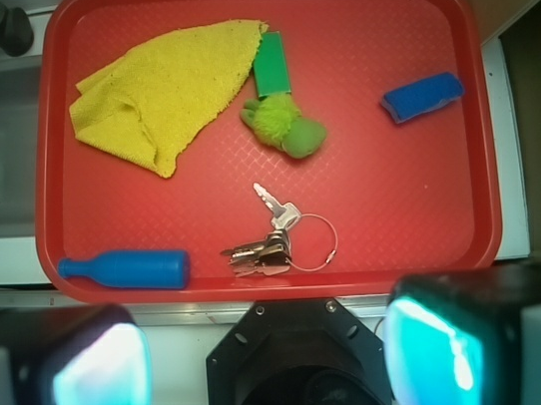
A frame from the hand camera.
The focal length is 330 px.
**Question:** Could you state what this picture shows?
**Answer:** The picture shows a view from above of a red tray containing assorted small objects, with parts of a gripper visible at the bottom.

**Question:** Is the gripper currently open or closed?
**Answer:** The gripper is open.

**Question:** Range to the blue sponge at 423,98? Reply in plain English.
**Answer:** The depth is 31.0 centimeters.

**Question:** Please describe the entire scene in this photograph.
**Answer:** A red tray holds a yellow cloth, a green block, a fuzzy green toy, a blue bottle-shaped object, a small blue item and a ring of keys. The tray rests on a light-coloured surface, with part of a grey basin visible at the left. Black gripper parts with brightly glowing cyan areas appear along the bottom edge.

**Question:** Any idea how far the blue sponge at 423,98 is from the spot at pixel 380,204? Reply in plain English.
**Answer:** approx 11.0 centimeters

